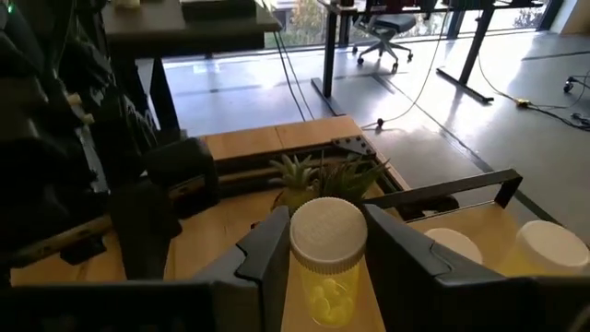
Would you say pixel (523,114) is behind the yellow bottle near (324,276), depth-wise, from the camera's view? Yep.
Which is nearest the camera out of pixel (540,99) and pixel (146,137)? Pixel (146,137).
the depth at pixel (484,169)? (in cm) 186.1 cm.
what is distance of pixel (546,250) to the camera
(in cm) 13.6 cm.
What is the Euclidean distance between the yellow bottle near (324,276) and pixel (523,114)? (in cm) 295.7 cm.
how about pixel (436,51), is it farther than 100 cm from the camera Yep.
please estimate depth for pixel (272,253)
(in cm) 6.9 cm.
